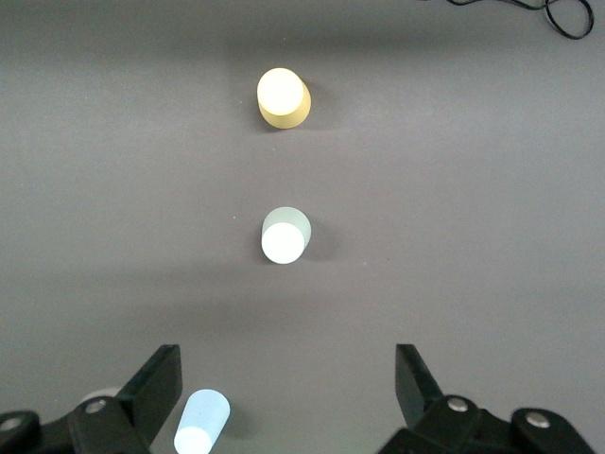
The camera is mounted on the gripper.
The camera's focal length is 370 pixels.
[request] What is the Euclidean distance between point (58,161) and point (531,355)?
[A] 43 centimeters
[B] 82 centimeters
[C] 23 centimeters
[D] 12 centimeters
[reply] [B]
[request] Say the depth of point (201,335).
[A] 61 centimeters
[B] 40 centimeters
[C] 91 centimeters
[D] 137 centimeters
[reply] [A]
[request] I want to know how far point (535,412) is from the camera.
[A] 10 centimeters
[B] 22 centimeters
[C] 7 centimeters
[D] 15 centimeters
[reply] [A]
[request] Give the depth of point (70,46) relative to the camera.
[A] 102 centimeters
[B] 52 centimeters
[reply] [B]
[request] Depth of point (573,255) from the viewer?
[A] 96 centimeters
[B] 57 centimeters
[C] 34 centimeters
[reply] [B]
